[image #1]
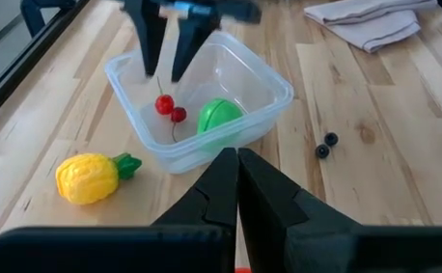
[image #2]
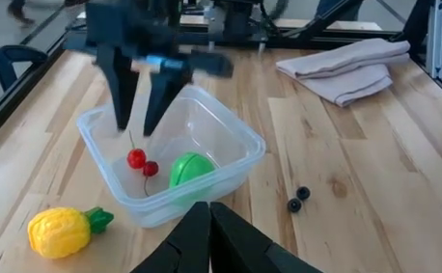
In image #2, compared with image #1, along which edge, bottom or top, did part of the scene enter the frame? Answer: top
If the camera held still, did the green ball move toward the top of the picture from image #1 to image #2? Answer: no
